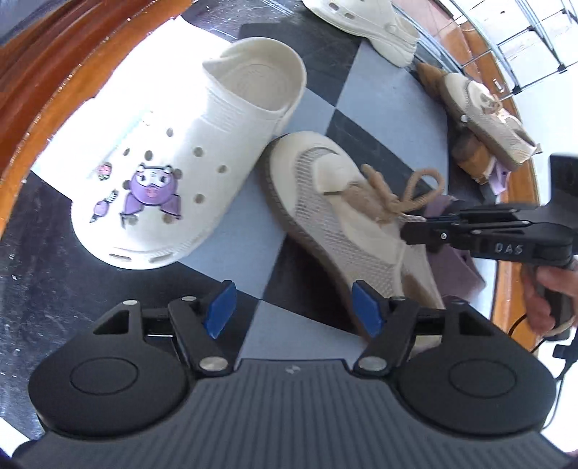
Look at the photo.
estimated 3D distance, the spot at <384, 345> to the white clog seen at <202, 158>: 159 millimetres.
